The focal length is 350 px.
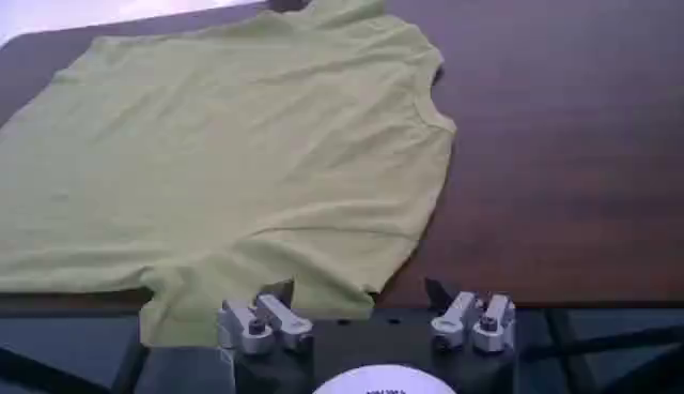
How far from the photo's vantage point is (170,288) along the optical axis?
0.832 feet

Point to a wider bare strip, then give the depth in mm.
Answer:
[556,151], 303 mm

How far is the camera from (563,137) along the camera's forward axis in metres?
0.31

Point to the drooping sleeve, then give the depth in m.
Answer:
(204,304), 0.249 m

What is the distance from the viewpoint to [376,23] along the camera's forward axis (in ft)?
1.68

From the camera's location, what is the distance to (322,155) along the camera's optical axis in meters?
0.34

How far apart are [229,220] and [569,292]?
0.26m

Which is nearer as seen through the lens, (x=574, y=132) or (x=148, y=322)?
(x=148, y=322)

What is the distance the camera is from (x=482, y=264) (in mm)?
245

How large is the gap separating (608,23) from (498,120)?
243mm

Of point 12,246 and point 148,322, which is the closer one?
point 148,322

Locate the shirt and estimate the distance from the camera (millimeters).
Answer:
(247,151), 359 millimeters

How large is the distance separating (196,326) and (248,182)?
0.14 meters

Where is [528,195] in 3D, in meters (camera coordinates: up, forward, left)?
(0.005, 0.278, -0.147)

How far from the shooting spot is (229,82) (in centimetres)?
46.0

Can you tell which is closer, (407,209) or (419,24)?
(407,209)

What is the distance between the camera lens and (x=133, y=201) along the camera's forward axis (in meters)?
0.34

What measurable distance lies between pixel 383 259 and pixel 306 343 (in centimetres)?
13.6

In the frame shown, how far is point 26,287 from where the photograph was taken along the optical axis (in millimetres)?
285

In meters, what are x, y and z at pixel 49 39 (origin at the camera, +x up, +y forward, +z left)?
(0.321, 0.683, 0.584)
